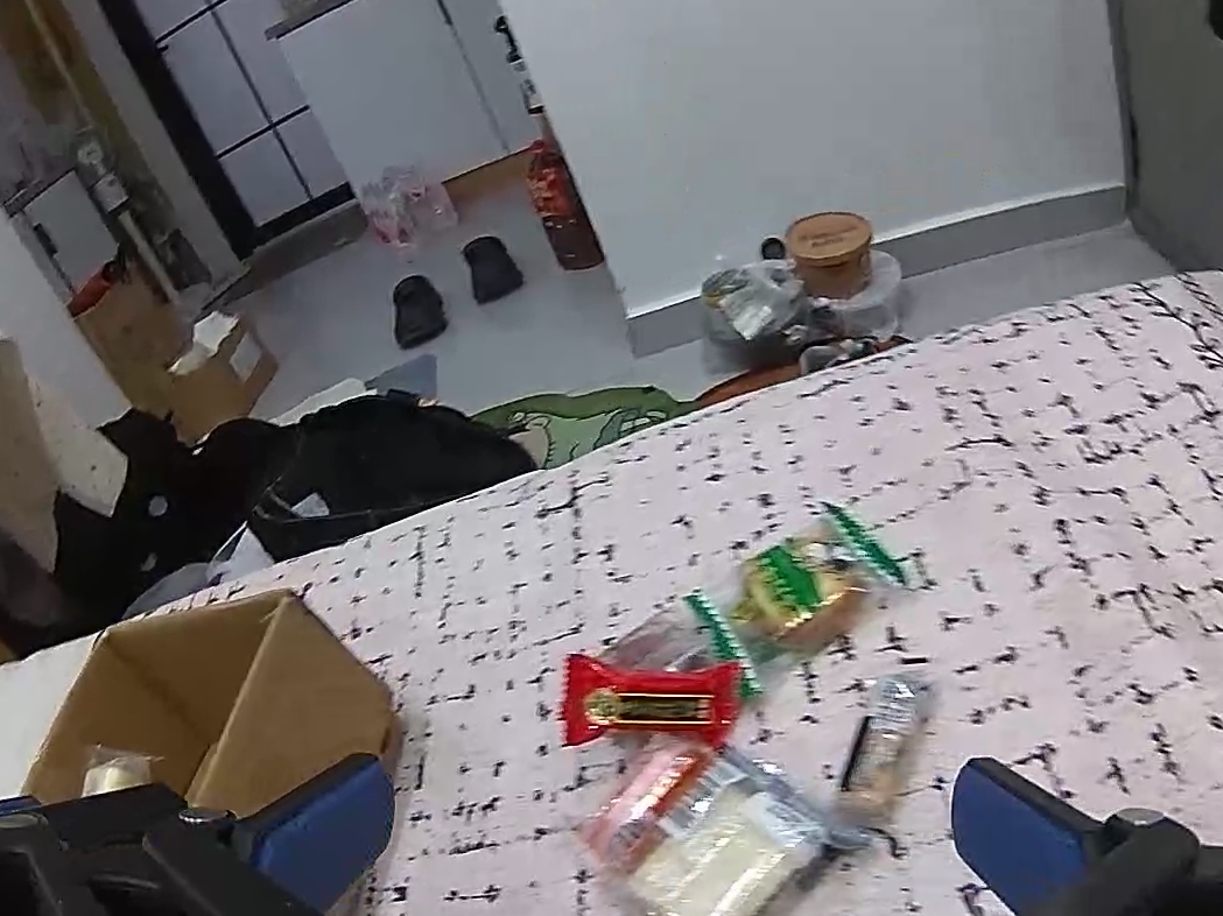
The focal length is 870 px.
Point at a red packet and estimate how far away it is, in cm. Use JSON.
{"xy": [603, 697], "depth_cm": 32.5}
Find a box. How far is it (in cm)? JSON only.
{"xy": [227, 739], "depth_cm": 29.3}
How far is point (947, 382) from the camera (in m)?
0.426
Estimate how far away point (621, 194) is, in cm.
130.2
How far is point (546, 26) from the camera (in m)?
1.101
